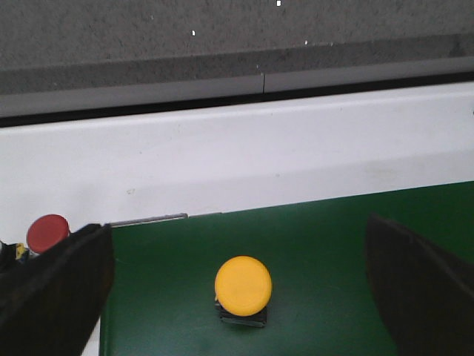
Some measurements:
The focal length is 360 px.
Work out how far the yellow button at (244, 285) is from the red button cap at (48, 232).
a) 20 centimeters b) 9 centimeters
a
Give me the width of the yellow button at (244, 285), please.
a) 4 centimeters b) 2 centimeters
a
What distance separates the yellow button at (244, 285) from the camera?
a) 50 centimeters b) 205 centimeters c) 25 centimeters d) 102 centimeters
c
